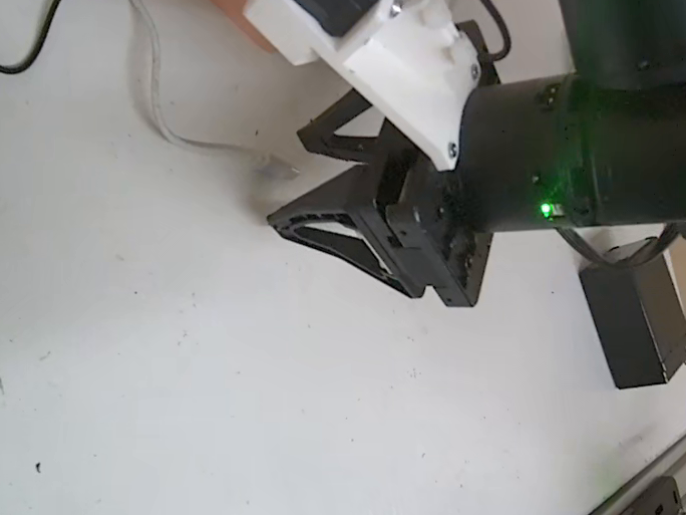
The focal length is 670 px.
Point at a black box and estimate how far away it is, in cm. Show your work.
Location: (633, 296)
Edge pixels: (622, 267), (660, 384)
Apparent size = √((660 - 622)² + (384 - 267)²) = 123 px
Real size ≈ 9.3 cm
Depth = focal length × real size / apparent size = 670 × 9.3 / 123 = 50.7 cm
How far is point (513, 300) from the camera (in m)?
0.486
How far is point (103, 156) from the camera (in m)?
0.291
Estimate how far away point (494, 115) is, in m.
0.276
